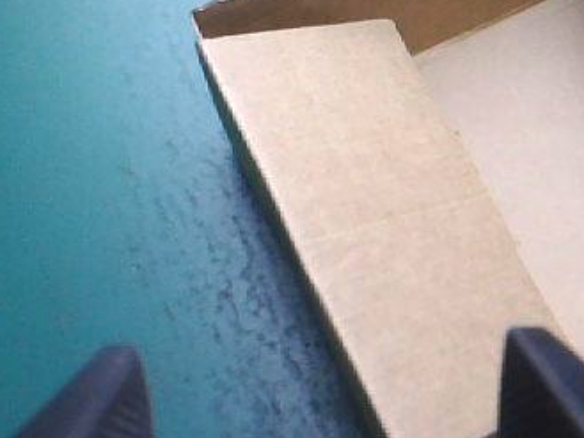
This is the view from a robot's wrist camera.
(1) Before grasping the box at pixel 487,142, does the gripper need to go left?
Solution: no
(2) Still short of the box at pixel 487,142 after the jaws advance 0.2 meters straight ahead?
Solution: yes
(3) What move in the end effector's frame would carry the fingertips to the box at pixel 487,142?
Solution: right by 0.087 meters, down by 0.068 meters and forward by 0.306 meters
